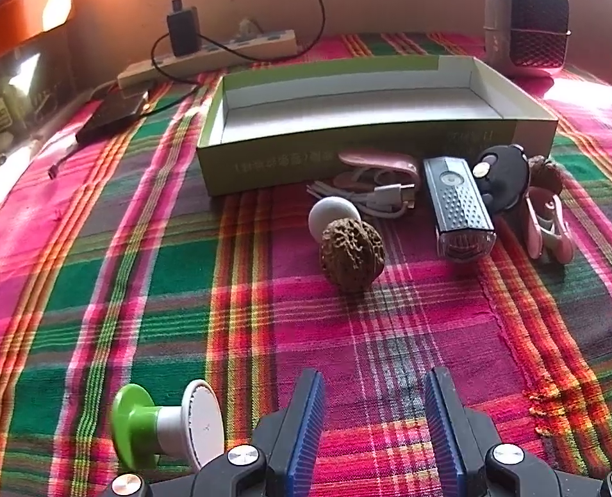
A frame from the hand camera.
> Camera distance of pixel 596,304?
15.1 cm
> So how far away from us is pixel 578,467 in this picture?
10.0 cm
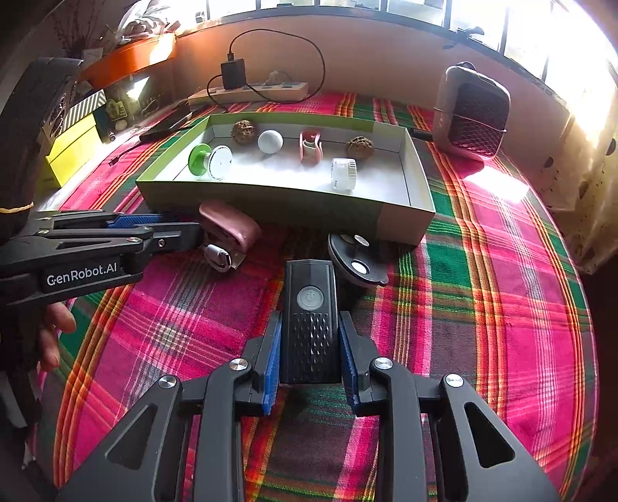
> Camera distance of pixel 441,355?
11.8 cm
> So how far away from us is pixel 364,414 in this picture?
6.4 cm
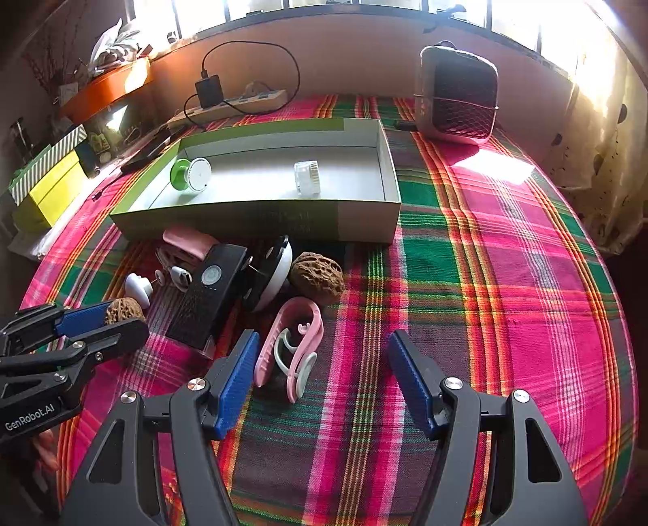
> Camera distance of pixel 200,401?
6.5 cm
> So how far away from us is pixel 408,132 in this picture?
28.6 cm
